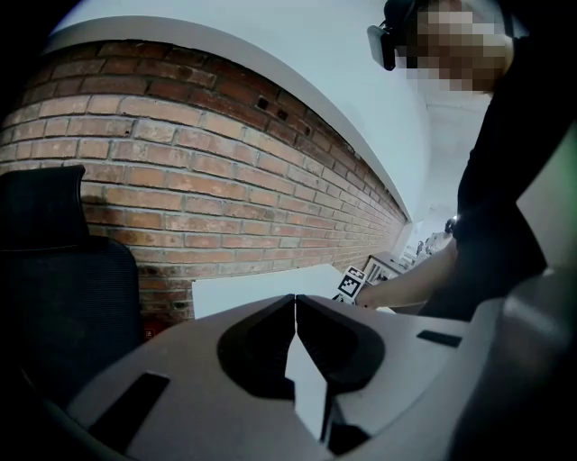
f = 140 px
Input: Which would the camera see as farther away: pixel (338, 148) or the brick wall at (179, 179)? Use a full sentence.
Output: As for pixel (338, 148) and the brick wall at (179, 179), the farther away is pixel (338, 148).
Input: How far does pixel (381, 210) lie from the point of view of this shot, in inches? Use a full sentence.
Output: From the viewpoint of this photo, pixel (381, 210) is 46.6 inches away.
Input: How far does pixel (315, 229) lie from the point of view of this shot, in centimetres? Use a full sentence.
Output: In camera coordinates, pixel (315, 229) has a depth of 69.8 centimetres.
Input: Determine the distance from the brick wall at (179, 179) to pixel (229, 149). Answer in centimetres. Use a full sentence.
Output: Pixel (229, 149) lies at a distance from the brick wall at (179, 179) of about 16.3 centimetres.
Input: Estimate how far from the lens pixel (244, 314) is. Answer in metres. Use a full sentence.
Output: Pixel (244, 314) has a depth from the camera of 0.073 metres.
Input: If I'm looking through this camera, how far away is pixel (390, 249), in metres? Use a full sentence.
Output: In camera coordinates, pixel (390, 249) has a depth of 2.333 metres.
